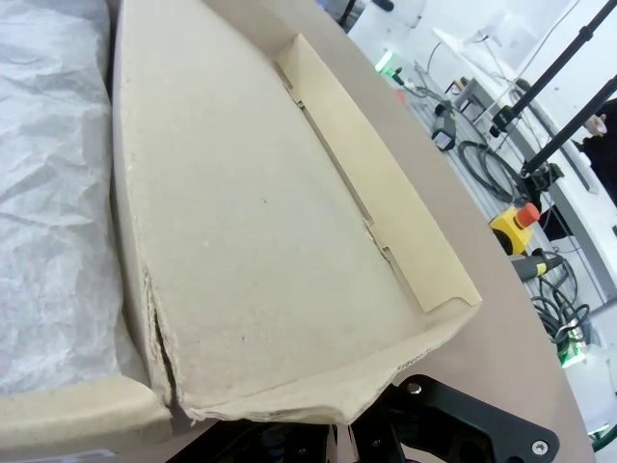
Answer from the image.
the depth at pixel (257, 174)?
[a] 15.0 cm
[b] 3.8 cm
[c] 7.5 cm
[d] 1.9 cm

[a]

What is the distance between the camera and pixel (496, 40)?
[a] 89.5 cm
[b] 36.3 cm
[c] 57.0 cm

[a]

Let me know the depth of pixel (562, 168).
[a] 173.8 cm
[b] 80.5 cm

[b]

